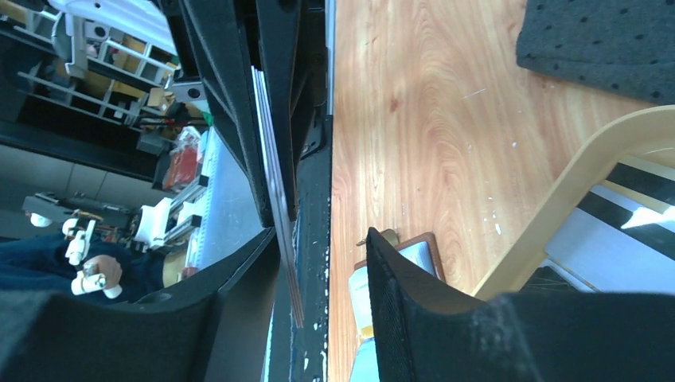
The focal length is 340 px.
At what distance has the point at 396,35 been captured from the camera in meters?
0.441

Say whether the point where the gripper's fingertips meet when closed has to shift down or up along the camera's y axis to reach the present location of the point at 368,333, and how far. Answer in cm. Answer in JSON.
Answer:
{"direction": "down", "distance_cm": 11.9}

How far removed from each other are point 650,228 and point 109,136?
4752mm

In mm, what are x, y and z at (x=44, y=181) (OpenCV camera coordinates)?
(-3087, -83, 3607)

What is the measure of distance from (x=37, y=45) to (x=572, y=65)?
503.9cm

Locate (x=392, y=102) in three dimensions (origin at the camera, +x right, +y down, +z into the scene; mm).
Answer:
(70, -104, 412)

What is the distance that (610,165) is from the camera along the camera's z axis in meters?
0.214

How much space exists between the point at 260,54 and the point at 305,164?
1.328 feet

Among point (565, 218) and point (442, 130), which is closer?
point (565, 218)

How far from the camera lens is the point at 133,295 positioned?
994 millimetres

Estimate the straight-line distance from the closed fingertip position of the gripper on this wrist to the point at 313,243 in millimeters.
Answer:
316

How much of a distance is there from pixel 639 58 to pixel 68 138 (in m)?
4.740

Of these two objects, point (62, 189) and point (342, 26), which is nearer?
point (342, 26)

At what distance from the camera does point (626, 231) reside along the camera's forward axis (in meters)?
0.200

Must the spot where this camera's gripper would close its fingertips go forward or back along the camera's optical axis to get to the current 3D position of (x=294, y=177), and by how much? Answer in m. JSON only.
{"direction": "back", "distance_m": 0.020}

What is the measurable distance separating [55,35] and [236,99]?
0.791 meters

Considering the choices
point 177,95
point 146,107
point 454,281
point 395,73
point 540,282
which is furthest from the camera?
point 146,107

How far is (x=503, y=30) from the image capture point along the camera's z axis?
1.037ft

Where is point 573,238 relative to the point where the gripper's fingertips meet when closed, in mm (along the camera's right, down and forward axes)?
(160, 12, 70)

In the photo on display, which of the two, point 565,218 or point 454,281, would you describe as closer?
point 565,218

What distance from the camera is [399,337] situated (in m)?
0.065

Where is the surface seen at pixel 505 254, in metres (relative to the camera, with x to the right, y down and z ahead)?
(0.108, 0.041, 0.216)

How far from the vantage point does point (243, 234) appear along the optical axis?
0.631m

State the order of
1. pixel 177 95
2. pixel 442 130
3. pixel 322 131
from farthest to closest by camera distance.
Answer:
pixel 322 131
pixel 442 130
pixel 177 95

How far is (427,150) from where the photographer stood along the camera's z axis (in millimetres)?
349

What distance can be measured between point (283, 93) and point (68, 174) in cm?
455.3

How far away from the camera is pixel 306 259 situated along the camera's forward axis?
0.459 m
